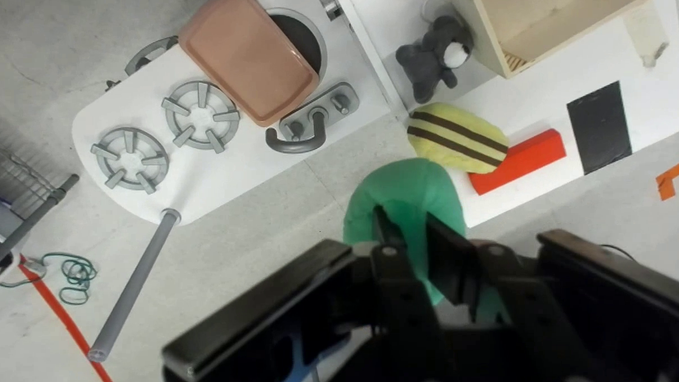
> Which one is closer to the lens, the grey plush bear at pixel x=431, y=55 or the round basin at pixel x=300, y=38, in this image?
The grey plush bear.
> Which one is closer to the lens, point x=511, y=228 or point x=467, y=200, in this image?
Point x=467, y=200.
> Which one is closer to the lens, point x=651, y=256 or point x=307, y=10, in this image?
Point x=307, y=10.
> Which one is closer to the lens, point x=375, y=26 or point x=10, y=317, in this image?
Point x=375, y=26.
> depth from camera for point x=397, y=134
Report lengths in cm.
129.0 cm.
